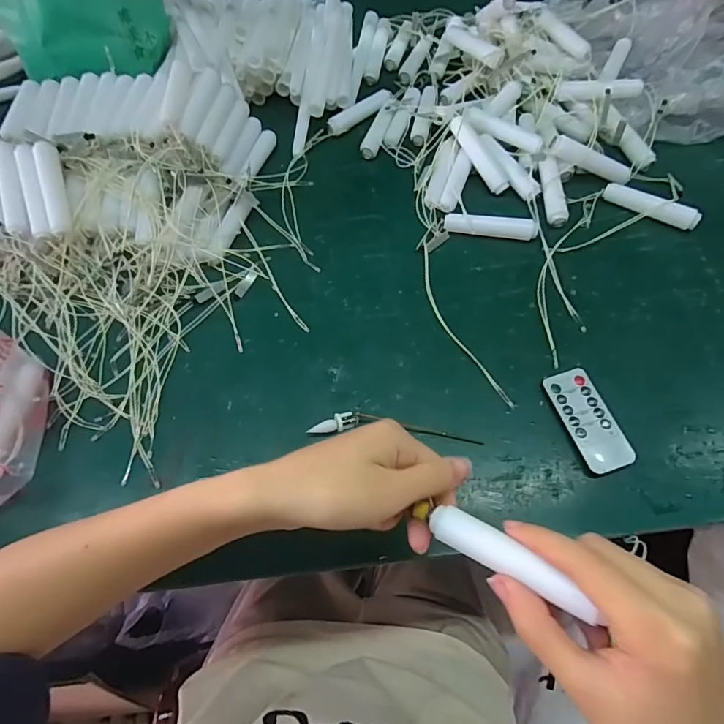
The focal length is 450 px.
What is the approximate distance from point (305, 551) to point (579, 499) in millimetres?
207

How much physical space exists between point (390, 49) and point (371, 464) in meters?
0.58

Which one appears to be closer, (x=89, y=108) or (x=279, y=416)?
(x=279, y=416)

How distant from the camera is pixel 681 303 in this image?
1.354ft

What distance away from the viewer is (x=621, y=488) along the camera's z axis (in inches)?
13.28

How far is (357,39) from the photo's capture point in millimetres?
582

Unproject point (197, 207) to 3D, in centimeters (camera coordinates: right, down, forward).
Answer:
(-16.2, -15.3, 44.5)

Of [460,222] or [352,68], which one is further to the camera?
[352,68]

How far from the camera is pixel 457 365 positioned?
0.39 meters

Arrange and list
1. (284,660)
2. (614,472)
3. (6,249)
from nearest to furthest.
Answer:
(614,472), (6,249), (284,660)

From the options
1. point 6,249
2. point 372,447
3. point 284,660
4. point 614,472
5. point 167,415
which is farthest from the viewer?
point 284,660

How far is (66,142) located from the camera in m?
0.43

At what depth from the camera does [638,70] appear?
1.706 ft

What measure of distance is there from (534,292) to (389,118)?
273 mm

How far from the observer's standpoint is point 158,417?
37.9cm

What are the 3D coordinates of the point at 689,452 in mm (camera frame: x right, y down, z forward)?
(257, 71, 354)

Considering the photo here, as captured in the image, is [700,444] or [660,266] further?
[660,266]

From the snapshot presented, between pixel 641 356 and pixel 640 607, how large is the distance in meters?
0.27

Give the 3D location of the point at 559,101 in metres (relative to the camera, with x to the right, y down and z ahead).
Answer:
(0.227, -0.300, 0.519)

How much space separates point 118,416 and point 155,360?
5.6 cm

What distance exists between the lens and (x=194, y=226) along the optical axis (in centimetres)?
43.8

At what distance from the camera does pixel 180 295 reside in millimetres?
423

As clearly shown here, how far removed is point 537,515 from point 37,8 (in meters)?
0.69
